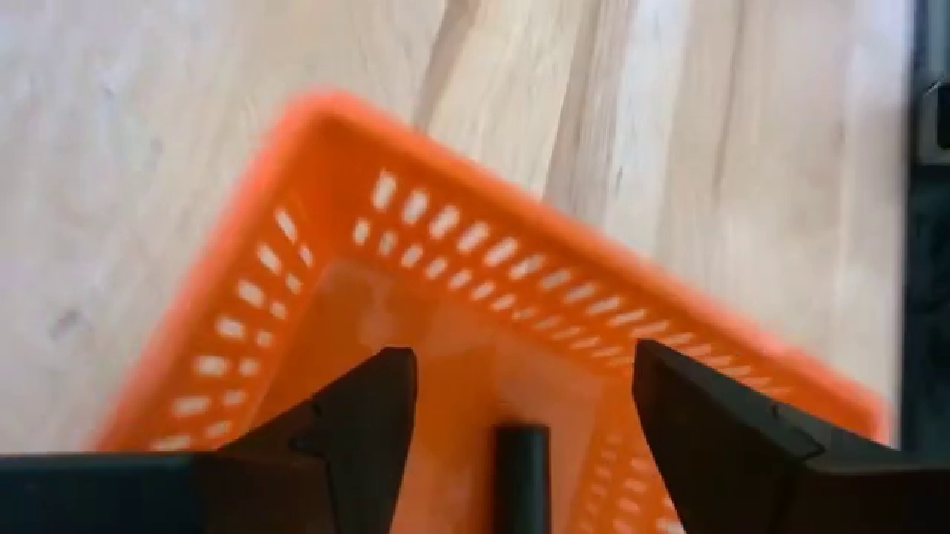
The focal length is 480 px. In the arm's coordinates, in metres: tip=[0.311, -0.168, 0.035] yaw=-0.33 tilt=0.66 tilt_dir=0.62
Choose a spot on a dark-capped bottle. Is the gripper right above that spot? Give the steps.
Dark-capped bottle: pixel (521, 473)
Going straight down, the gripper lands at: (466, 356)
Gap right in the image ≈ 0.013 m
Gap up in the image ≈ -0.032 m
Image right, in the arm's axes = (cos(yaw), sin(yaw)) = (cos(-0.33), sin(-0.33)) = (0.946, -0.324)
Image up, in the arm's axes = (-sin(yaw), cos(yaw)) = (0.324, 0.946)
Move = gap right × image right + gap up × image up = 0.013 × (0.946, -0.324) + (-0.032) × (0.324, 0.946) = (0.002, -0.034) m
Goal = tip + move = (0.311, -0.168) + (0.002, -0.034) = (0.313, -0.202) m
Distance to move = √(0.002² + (-0.034)²) = 0.034 m
Lined up (within 0.02 m)? 0.034 ≥ 0.02, so no
